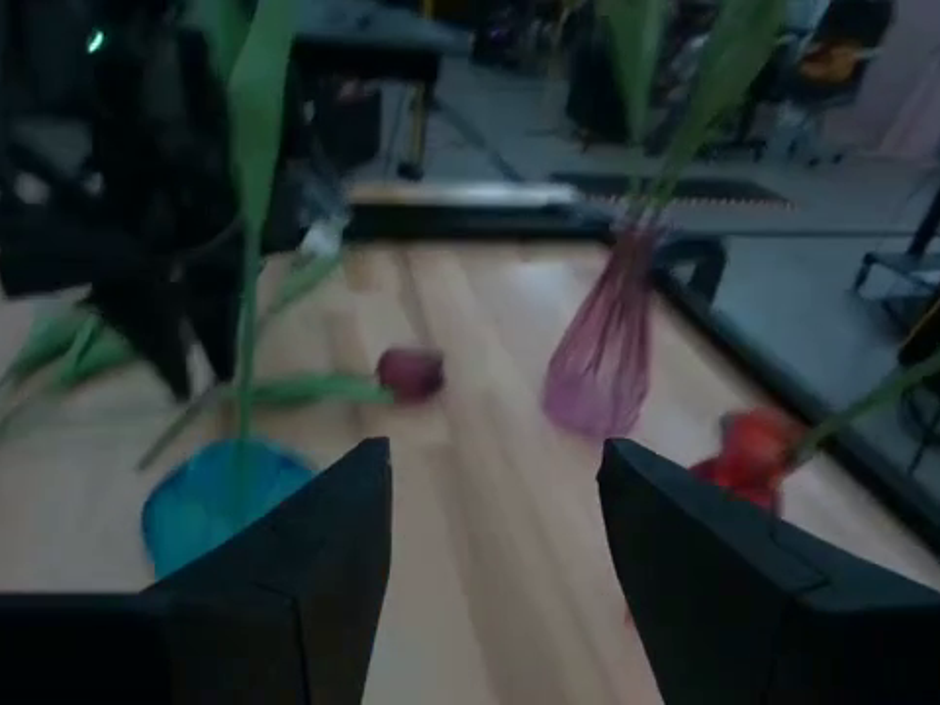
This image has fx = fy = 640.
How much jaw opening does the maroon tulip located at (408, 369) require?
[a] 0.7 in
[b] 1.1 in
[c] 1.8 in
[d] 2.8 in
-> [c]
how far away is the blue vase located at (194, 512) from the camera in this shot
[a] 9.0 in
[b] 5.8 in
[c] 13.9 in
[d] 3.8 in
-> [a]
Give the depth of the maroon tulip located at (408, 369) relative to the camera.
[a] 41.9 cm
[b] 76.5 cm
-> [a]
